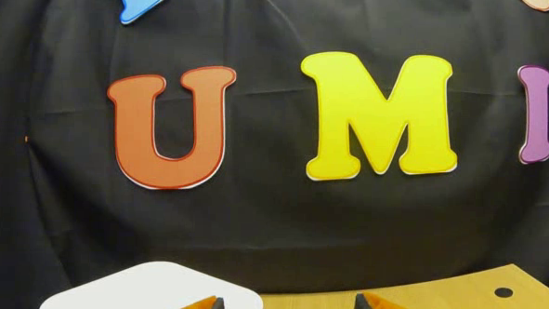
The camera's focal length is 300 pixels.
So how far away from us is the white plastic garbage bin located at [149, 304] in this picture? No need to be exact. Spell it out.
twenty-four centimetres
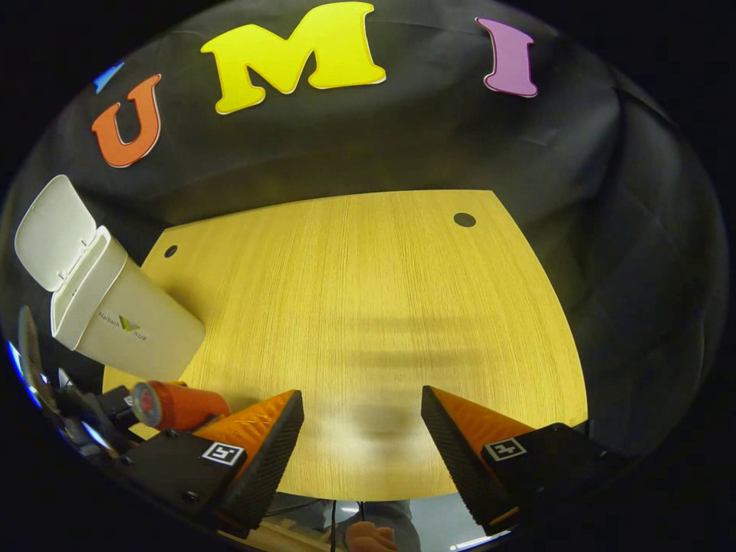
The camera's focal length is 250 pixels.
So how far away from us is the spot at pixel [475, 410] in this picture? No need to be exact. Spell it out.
eleven centimetres
